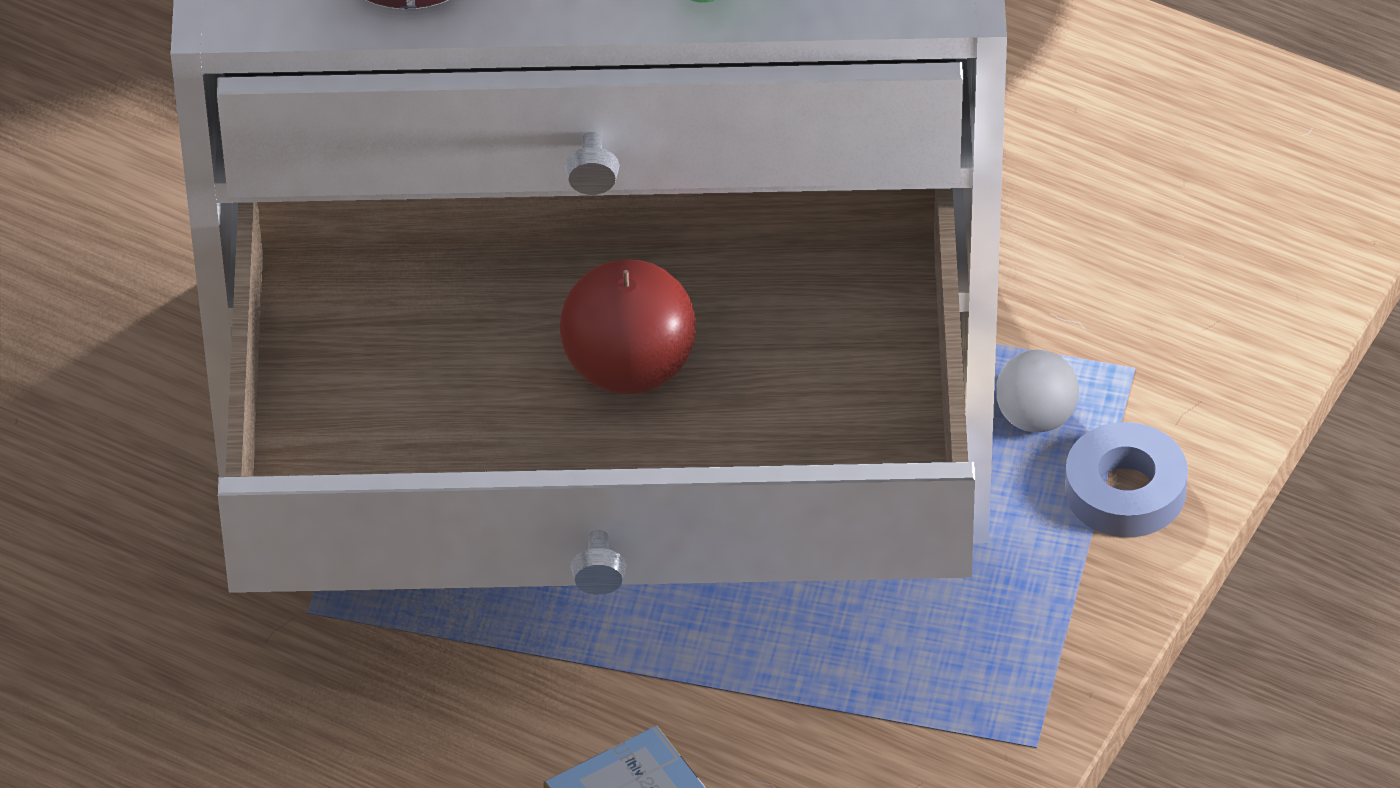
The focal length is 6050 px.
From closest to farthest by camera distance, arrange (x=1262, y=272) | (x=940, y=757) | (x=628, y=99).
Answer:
(x=628, y=99) < (x=940, y=757) < (x=1262, y=272)

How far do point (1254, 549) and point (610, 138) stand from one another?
1484mm

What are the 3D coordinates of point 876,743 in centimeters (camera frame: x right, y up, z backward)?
(9.5, -18.8, -325.9)

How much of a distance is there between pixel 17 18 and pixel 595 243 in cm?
56.5

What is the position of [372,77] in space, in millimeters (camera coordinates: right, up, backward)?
(-165, 160, -3055)

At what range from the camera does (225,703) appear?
3283 mm

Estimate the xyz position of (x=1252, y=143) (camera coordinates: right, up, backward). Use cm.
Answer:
(32.4, 14.7, -354.4)

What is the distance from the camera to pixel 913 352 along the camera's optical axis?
3.160 metres

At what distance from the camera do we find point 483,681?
10.796 ft

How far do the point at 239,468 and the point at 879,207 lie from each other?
386 millimetres

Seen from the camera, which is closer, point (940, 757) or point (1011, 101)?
point (940, 757)

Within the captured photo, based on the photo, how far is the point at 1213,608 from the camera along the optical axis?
4.434m

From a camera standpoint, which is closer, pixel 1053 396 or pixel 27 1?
pixel 1053 396

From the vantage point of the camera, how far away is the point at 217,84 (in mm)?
3054

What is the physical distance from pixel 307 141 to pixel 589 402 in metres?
0.205

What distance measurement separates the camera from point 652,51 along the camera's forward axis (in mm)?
3048

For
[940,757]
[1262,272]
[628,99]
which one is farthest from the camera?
[1262,272]

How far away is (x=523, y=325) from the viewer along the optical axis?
10.419ft

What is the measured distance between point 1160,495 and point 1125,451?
0.131ft

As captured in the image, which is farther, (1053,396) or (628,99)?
(1053,396)

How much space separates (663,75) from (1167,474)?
1.502 feet

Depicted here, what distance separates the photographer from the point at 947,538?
303.8 cm

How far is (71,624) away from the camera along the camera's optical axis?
3320mm
